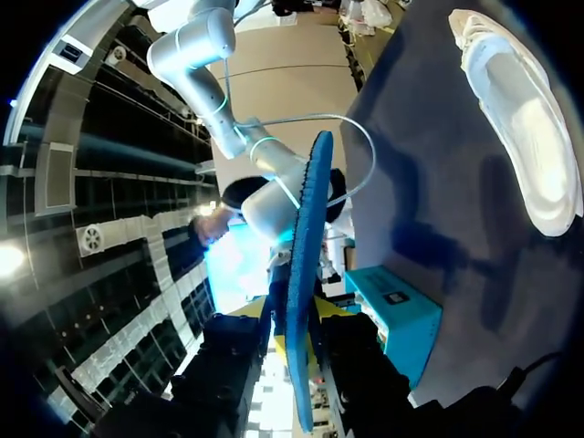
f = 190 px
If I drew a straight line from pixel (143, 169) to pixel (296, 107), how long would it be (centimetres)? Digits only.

455.4

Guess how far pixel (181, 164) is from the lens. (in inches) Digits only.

212.4

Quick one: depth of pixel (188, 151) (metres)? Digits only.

5.701

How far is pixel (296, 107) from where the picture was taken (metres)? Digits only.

1.895

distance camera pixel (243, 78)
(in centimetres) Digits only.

180.4

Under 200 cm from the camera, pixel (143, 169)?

No.

